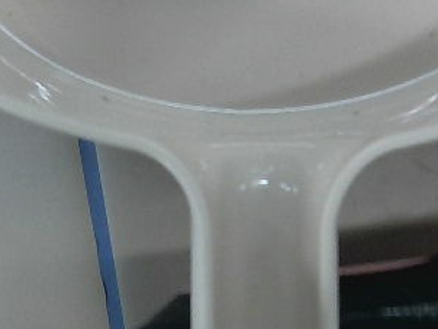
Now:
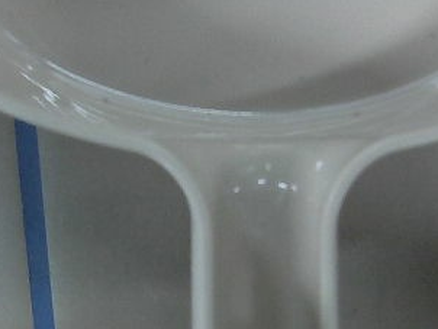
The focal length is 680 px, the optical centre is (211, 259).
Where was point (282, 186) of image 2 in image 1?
moved
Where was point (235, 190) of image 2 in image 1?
moved
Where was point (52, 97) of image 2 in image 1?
moved
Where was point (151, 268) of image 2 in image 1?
out of view
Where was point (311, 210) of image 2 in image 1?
moved
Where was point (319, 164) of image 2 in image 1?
moved
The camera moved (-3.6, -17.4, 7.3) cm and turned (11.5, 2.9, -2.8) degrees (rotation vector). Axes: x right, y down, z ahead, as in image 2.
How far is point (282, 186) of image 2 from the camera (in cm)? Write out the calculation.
Match in image 1: it moved, so can't triangulate
Depth ~ 14.3 cm
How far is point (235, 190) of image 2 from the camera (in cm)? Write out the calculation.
Match in image 1: it moved, so can't triangulate
Depth ~ 14.3 cm
